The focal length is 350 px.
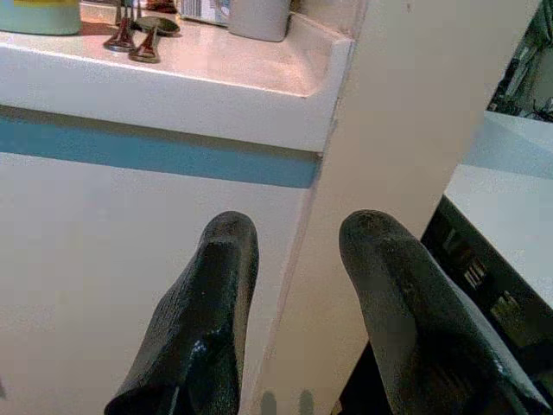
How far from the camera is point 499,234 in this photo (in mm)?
291

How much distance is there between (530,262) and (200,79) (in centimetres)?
27.1

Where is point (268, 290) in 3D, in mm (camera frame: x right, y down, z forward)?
(-5, 82, 324)

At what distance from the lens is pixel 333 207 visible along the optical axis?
10.47 inches

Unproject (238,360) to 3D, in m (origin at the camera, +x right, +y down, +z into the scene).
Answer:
(-0.007, 0.031, 0.069)

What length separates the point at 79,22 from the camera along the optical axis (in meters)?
0.257

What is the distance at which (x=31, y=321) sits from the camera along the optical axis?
34.9cm

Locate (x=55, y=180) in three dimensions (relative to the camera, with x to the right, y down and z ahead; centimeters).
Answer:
(-16.2, -1.6, 26.1)

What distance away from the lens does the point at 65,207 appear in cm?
27.5

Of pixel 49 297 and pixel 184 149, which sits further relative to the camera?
pixel 49 297

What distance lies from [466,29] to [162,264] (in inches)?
11.00

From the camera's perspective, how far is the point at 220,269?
0.233ft

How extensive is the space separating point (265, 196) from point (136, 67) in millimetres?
123

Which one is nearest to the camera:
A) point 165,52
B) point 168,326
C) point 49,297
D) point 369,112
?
point 168,326

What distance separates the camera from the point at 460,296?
65mm

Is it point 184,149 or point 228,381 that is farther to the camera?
point 184,149

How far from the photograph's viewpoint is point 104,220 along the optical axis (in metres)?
0.281

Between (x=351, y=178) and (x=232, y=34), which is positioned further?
(x=232, y=34)

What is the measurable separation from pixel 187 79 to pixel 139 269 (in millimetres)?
180

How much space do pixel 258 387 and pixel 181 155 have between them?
301 millimetres

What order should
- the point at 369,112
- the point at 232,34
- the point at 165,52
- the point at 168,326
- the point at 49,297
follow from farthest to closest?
the point at 232,34
the point at 49,297
the point at 165,52
the point at 369,112
the point at 168,326

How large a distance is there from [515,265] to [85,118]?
321 millimetres

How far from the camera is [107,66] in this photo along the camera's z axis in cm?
20.6
